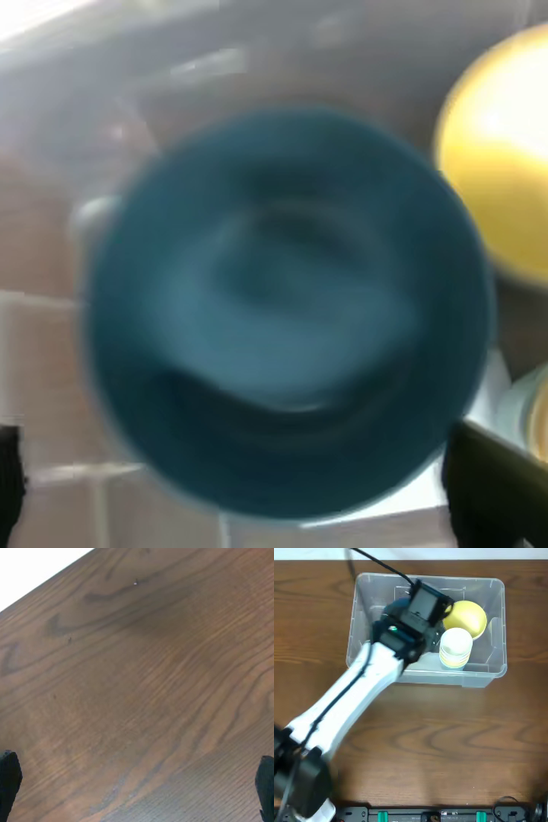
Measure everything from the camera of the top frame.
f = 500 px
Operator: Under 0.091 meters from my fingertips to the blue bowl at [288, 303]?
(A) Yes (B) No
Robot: (B) No
